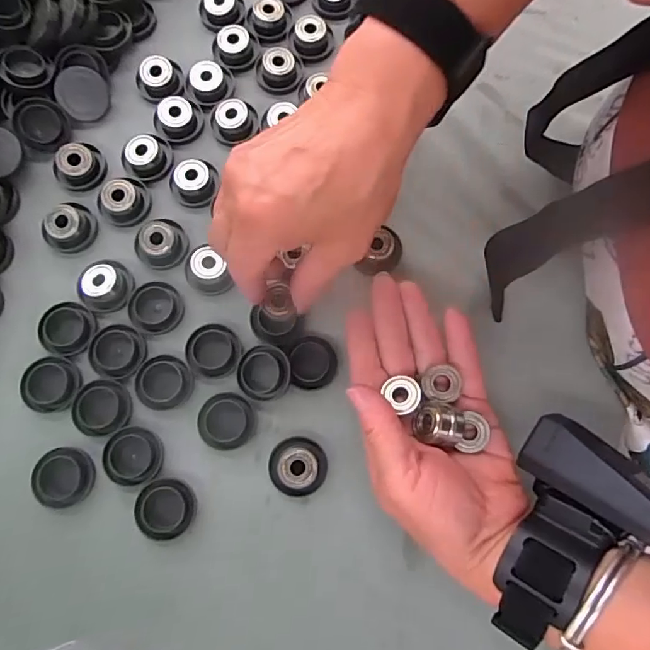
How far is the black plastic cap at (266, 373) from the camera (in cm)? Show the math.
Edges: (263, 344), (263, 401)
True size: about 3.3 cm
Size in the image = 401 - 344 = 57 px
Focal length: about 500 px
Distance from the camera = focal length * true size / size in the image = 500 * 3.3 / 57 = 28.9 cm
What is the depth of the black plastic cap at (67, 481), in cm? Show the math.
Edges: (30, 478), (95, 478)
True size: about 3.7 cm
Size in the image = 95 - 30 = 65 px
Distance from the camera = focal length * true size / size in the image = 500 * 3.7 / 65 = 28.5 cm
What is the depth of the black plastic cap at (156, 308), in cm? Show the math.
Edges: (127, 308), (184, 308)
True size: about 3.5 cm
Size in the image = 184 - 127 = 57 px
Distance from the camera = focal length * true size / size in the image = 500 * 3.5 / 57 = 30.7 cm
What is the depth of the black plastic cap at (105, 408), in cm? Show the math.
Edges: (71, 409), (132, 409)
True size: about 3.6 cm
Size in the image = 132 - 71 = 61 px
Distance from the camera = focal length * true size / size in the image = 500 * 3.6 / 61 = 29.5 cm
